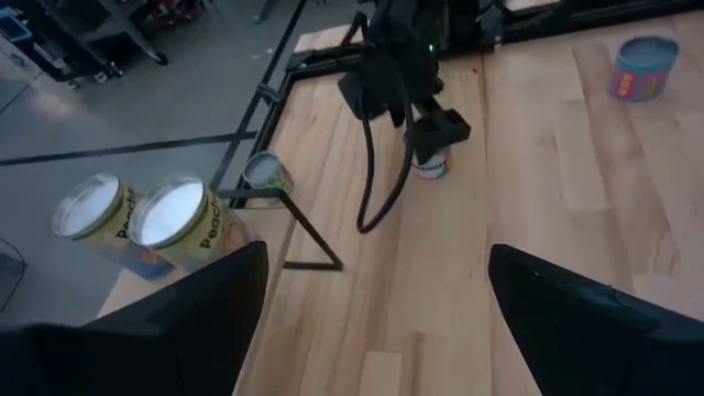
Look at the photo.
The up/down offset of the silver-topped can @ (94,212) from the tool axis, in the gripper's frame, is 6 centimetres down.
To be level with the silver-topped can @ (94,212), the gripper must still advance 18 centimetres.
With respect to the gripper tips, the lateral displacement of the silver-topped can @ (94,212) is 23 centimetres left.
